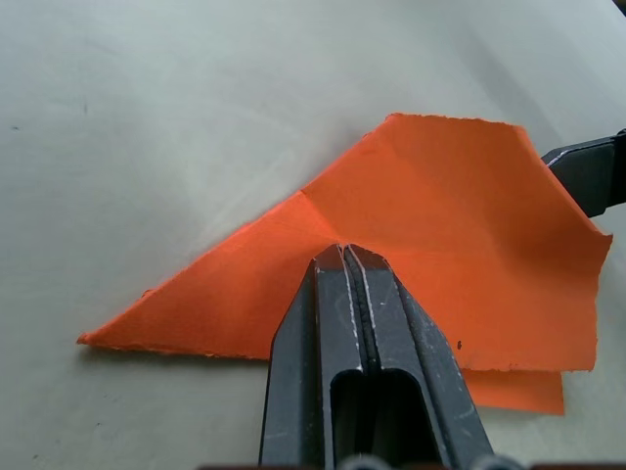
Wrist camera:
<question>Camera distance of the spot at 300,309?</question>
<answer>Around 7.0 cm.</answer>
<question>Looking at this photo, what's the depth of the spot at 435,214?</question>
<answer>Maybe 12.4 cm.</answer>
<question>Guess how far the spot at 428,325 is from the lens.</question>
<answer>Roughly 6.7 cm from the viewpoint.</answer>
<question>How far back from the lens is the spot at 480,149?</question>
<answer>Approximately 13.3 cm.</answer>
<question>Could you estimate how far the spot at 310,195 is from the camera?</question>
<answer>Approximately 11.1 cm.</answer>
